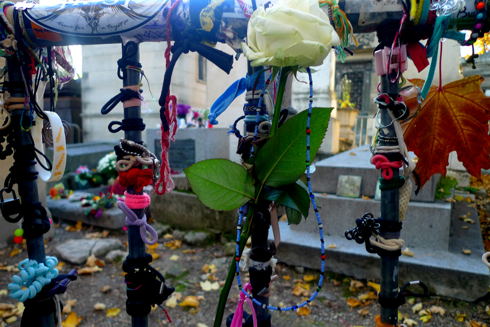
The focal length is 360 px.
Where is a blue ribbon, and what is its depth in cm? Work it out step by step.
Position in the image: (234, 95)
Opposite edges: (207, 116), (263, 72)
Size in pixels = sqrt((263 - 207)**2 + (116 - 72)**2) = 71 px
Physical size ~ 7.0 cm
Distance from the camera = focal length * physical size / size in pixels = 360 * 7.0 / 71 = 35.5 cm
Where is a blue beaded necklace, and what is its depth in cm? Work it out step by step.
Position in the image: (315, 211)
Opposite edges: (274, 308), (308, 68)
Size in pixels = sqrt((308 - 274)**2 + (308 - 68)**2) = 242 px
Physical size ~ 21.1 cm
Distance from the camera = focal length * physical size / size in pixels = 360 * 21.1 / 242 = 31.4 cm
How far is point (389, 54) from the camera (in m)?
0.348
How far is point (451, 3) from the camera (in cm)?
31.5
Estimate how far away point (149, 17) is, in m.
0.358
